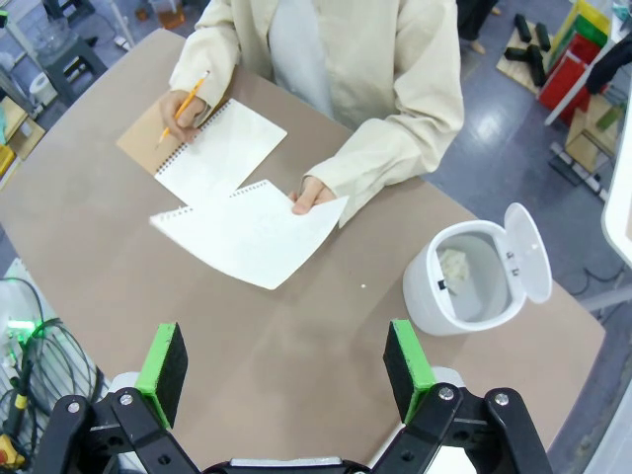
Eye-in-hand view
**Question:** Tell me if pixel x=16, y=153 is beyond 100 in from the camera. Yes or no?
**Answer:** no

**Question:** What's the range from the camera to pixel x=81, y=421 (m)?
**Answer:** roughly 0.077 m

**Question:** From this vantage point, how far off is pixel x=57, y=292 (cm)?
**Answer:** roughly 53.1 cm

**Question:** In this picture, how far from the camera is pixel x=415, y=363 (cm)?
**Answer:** roughly 11.4 cm

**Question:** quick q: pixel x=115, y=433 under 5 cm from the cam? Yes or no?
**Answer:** no

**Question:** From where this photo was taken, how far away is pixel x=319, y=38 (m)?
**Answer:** roughly 0.522 m

